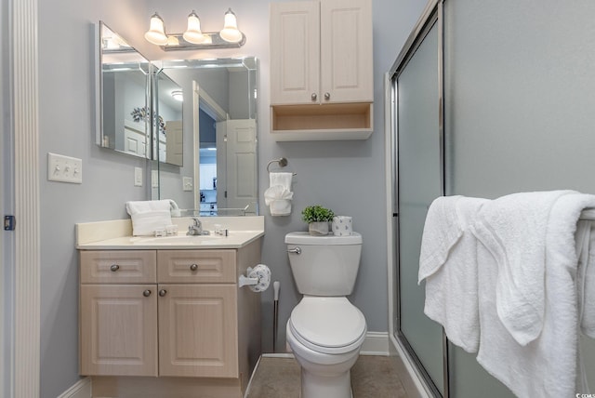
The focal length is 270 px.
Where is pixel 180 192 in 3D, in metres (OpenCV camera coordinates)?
(-0.79, -0.05, 1.85)

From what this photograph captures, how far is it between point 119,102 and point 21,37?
0.53 metres

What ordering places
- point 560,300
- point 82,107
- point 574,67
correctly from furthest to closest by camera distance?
1. point 82,107
2. point 574,67
3. point 560,300

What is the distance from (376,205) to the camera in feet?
5.82

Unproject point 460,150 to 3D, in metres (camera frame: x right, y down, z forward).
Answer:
(0.56, -0.17, 0.92)

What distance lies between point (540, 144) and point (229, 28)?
1.79 m

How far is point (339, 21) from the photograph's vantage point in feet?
5.07

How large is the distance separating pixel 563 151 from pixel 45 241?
1.70 m

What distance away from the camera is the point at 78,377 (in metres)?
1.25

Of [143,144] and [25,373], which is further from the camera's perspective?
[143,144]

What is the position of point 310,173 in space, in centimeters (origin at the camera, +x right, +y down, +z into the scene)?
(9, -17, 181)

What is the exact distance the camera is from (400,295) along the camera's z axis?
165cm

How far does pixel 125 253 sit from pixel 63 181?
409 millimetres

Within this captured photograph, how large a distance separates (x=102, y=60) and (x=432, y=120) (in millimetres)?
1652

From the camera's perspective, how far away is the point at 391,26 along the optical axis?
5.76ft

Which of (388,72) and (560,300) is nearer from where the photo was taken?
(560,300)

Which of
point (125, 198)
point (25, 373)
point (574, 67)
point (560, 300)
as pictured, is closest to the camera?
point (560, 300)

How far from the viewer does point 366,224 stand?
70.1 inches

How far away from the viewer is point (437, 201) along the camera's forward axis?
88cm

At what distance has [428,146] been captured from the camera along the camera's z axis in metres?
1.20

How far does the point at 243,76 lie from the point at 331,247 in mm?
1259

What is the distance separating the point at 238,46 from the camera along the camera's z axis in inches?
72.1
